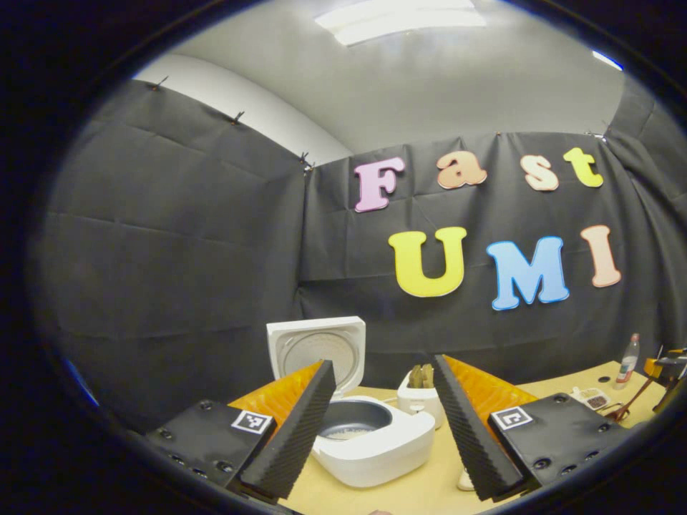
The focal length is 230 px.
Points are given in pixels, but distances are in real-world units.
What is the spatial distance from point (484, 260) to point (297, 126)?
267.8cm

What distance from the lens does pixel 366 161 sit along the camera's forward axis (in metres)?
1.305

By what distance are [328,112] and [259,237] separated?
2349mm

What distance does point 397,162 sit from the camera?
117.4 cm

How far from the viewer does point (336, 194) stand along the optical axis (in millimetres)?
1345

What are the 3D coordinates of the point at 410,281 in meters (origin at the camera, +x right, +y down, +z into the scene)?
(0.290, 0.120, 0.963)

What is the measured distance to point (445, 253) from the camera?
90.8 cm

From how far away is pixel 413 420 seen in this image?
33.7cm

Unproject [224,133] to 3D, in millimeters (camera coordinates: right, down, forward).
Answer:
(-667, -736, 926)

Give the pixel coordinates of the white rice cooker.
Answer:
[378,447]

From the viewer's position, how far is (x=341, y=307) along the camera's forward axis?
1.121m

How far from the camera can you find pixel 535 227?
27.69 inches

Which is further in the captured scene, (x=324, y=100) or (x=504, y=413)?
(x=324, y=100)

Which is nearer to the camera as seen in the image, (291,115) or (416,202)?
(416,202)

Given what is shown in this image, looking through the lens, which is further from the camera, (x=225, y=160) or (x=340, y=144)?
(x=340, y=144)

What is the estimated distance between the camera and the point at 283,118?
84.51 inches

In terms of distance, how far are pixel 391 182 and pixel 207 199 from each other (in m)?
0.939

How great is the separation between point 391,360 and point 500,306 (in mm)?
547
